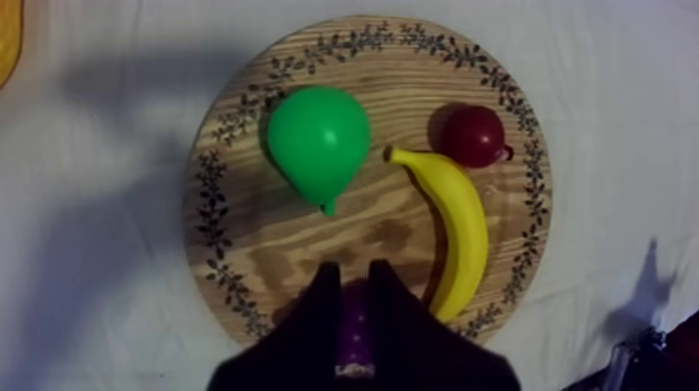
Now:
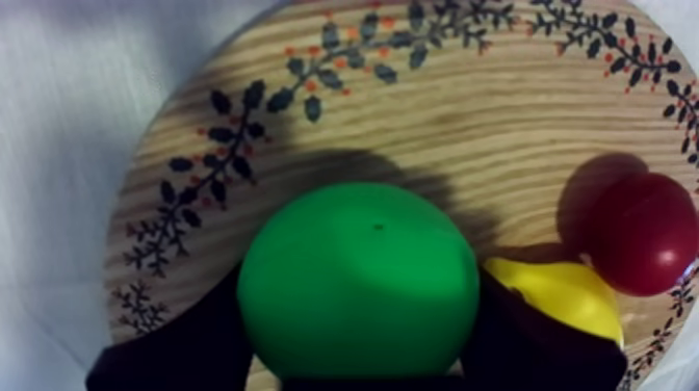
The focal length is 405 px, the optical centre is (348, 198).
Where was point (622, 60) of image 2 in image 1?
[449, 56]
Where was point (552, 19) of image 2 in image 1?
[411, 38]
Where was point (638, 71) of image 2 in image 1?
[459, 61]
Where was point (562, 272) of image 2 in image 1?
[431, 156]
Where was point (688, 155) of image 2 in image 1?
[505, 106]
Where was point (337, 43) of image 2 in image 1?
[323, 44]
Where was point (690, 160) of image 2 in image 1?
[507, 109]
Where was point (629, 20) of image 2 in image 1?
[451, 37]
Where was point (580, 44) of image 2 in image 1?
[426, 48]
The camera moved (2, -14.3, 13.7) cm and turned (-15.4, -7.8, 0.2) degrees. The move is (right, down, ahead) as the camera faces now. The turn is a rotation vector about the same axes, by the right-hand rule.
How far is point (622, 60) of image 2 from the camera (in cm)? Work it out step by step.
In image 1: (449, 56)
Lens distortion: too large to triangulate
Depth ~ 11.8 cm
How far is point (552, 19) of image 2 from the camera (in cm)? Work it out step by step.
In image 1: (411, 38)
Lens distortion: too large to triangulate
Depth ~ 11.0 cm
